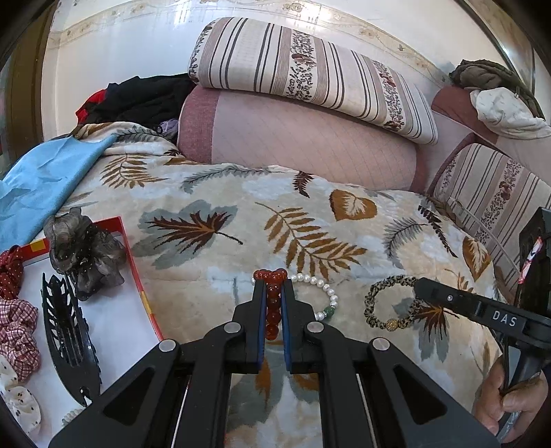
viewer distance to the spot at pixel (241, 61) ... 351 mm
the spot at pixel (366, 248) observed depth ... 318 mm
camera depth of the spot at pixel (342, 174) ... 545 mm
